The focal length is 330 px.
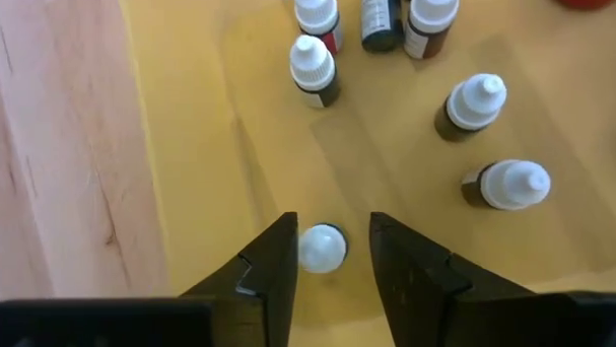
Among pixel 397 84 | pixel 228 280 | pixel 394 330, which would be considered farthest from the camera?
pixel 397 84

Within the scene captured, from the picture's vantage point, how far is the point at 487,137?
0.488 ft

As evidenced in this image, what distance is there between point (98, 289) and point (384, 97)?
0.585ft

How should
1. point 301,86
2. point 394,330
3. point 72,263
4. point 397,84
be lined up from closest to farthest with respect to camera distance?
point 394,330 < point 301,86 < point 397,84 < point 72,263

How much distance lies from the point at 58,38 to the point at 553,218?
282mm

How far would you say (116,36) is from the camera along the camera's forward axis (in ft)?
0.628

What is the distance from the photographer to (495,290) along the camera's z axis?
0.061 m

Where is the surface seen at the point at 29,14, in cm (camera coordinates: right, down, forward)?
(-17.3, -9.9, 20.4)

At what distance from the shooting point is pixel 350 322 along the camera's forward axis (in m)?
0.150

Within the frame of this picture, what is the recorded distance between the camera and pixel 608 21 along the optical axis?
0.145m

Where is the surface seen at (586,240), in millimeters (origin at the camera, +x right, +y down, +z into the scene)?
(117, 28, 137)

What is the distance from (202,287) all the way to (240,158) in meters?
0.112

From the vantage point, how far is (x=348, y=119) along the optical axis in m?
0.161

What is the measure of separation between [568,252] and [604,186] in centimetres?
3.2

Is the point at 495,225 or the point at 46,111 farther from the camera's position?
the point at 46,111

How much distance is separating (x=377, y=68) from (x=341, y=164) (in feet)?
0.166

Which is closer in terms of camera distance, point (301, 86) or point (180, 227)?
point (301, 86)

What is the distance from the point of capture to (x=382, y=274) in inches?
3.98

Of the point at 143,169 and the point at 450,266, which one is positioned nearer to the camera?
the point at 450,266

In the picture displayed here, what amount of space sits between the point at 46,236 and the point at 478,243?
0.225 metres

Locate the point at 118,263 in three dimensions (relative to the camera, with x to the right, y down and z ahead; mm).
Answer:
(-101, 48, 174)

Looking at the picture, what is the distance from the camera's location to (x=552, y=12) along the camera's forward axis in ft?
0.492

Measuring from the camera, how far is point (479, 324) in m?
0.055
